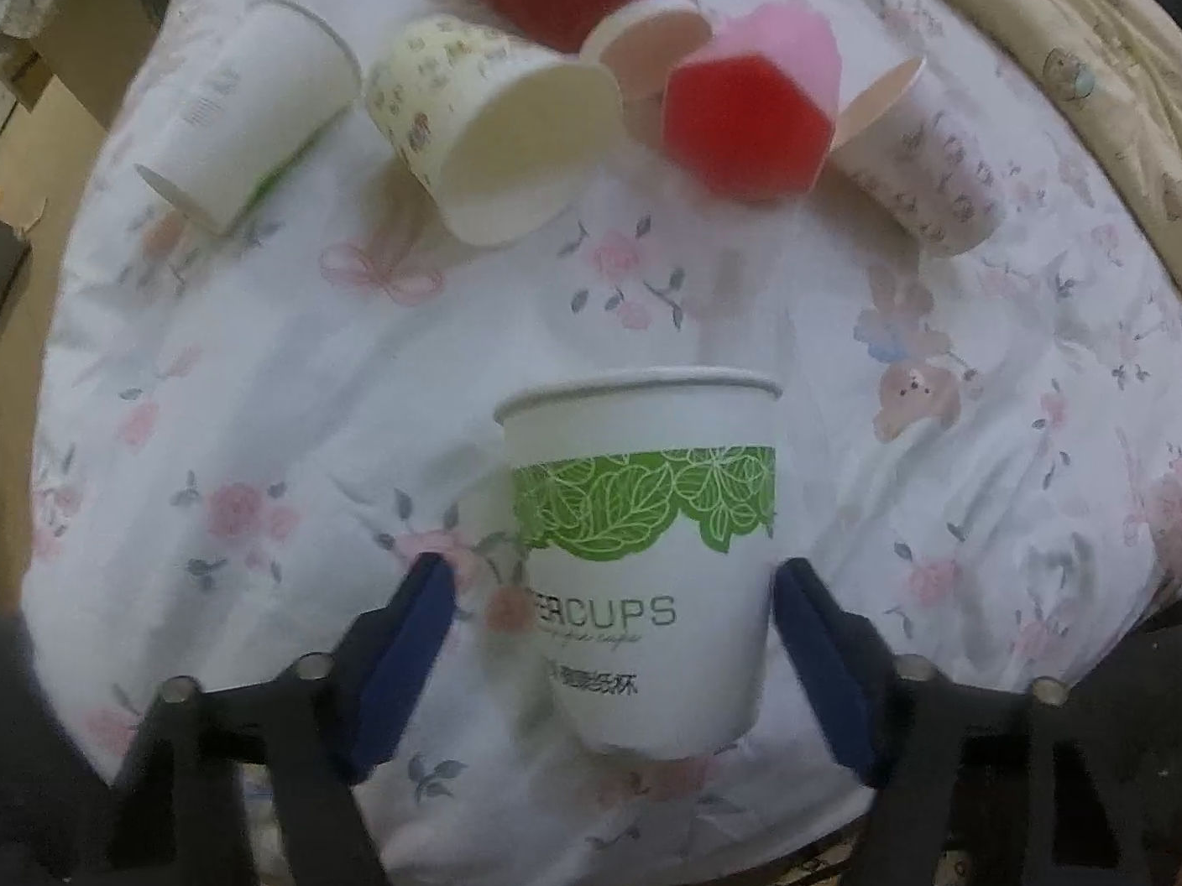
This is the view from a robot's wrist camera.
- the flower-print cup at pixel (643, 475) breadth: 5.3 cm.
- distance camera to the flower-print cup at pixel (643, 475): 9.5 cm.
